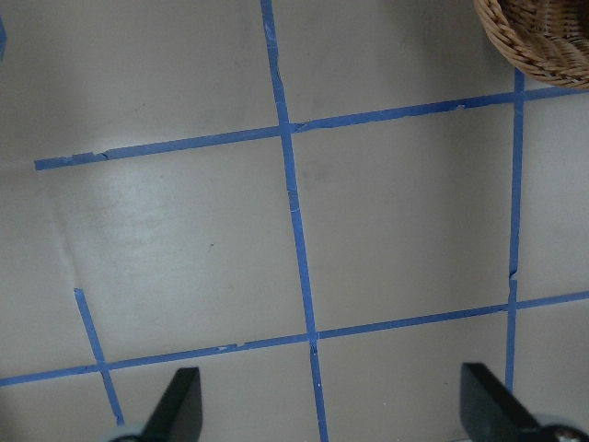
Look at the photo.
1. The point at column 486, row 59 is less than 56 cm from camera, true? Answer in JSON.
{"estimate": true}
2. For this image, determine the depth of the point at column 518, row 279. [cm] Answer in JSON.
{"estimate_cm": 49.0}
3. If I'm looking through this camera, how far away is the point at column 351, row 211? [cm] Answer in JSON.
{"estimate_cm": 45.2}
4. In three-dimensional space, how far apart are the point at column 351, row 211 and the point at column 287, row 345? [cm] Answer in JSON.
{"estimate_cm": 17.6}
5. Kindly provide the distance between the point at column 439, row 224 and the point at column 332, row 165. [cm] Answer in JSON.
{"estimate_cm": 13.5}
